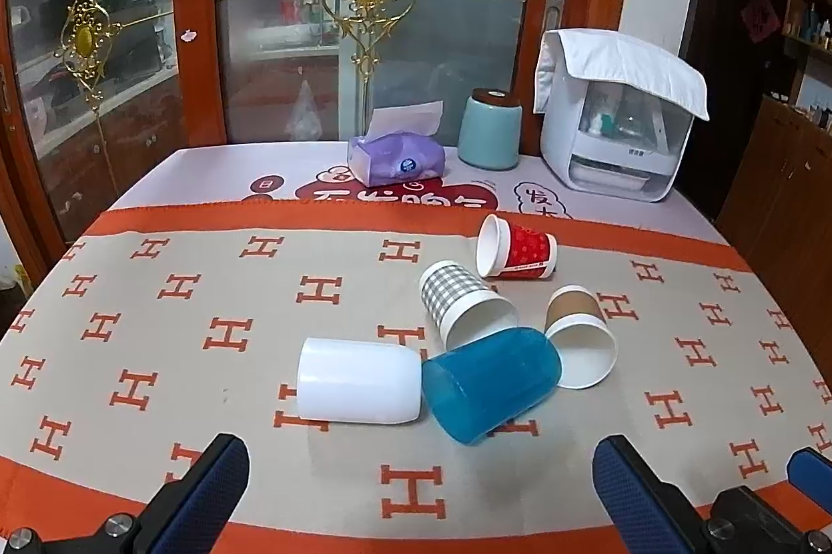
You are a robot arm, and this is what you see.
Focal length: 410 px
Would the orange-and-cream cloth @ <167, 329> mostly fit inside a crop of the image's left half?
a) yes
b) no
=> a)
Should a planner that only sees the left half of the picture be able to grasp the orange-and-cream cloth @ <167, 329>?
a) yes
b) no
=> a)
